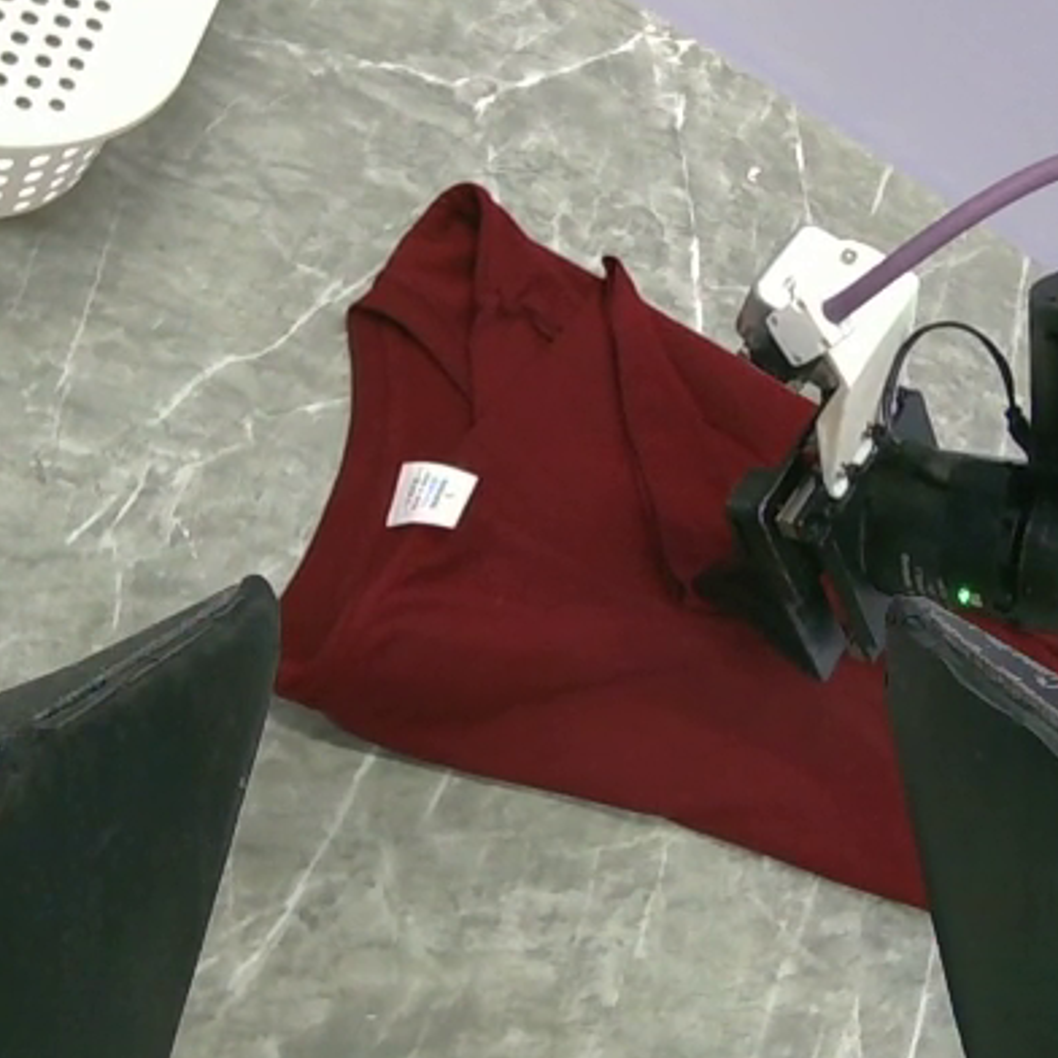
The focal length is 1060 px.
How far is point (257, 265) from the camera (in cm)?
44.6
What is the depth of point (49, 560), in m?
0.358
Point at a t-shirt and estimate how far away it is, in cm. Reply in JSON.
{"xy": [524, 638], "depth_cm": 43.6}
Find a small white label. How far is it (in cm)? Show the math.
Pixel: (435, 495)
Edge pixels: (397, 490), (462, 507)
Apparent size = √((462 − 397)² + (507 − 490)²) = 67 px
Actual size ≈ 2.8 cm
Distance from the camera = focal length × actual size / apparent size = 1060 × 2.8 / 67 = 44.3 cm
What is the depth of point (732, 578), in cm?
43.1
